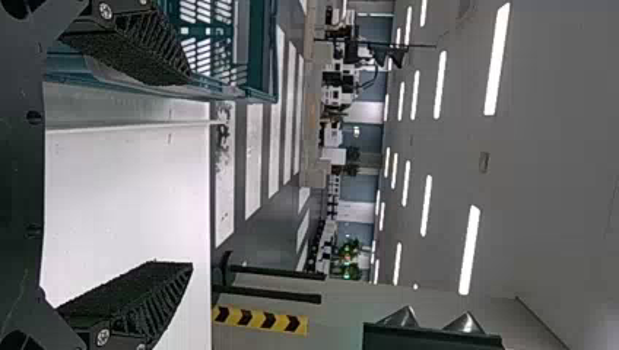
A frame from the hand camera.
### Checking: how far is the crate located at (263, 50) from my camera right now, in feet? Format: JSON
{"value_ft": 1.4}

### As seen in the photo, which lies farther from the camera: the surface at (305, 78) or the surface at (451, 206)? Format: JSON
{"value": "surface at (305, 78)"}

### If I'm looking through this camera, how far away is the surface at (339, 181), in feet? Format: JSON
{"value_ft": 39.3}

### Depth reading at the surface at (431, 102), in feet? Format: JSON
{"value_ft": 21.7}

### please estimate depth for the surface at (5, 231)
Answer in feet. Format: JSON
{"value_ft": 0.4}

